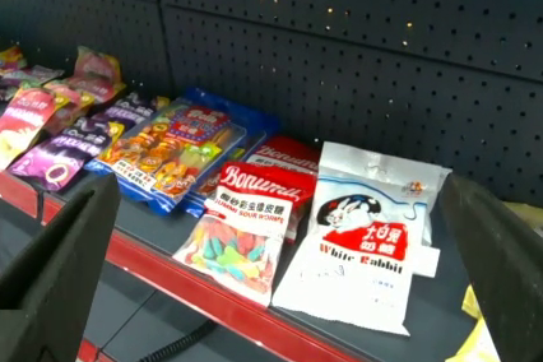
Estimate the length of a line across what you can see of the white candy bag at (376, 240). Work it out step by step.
True size ~ 12.3 cm
Endpoints: (308, 224), (423, 252)
Size in the image = sqrt((423 - 308)**2 + (252 - 224)**2) = 118 px
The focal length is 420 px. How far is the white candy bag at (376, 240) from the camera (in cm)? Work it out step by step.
Depth = focal length * true size / size in the image = 420 * 12.3 / 118 = 43.8 cm
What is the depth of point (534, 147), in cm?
48.8
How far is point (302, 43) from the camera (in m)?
0.562
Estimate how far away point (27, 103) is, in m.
0.688
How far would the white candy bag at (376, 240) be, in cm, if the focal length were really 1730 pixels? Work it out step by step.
Depth = focal length * true size / size in the image = 1730 * 12.3 / 118 = 180.3 cm
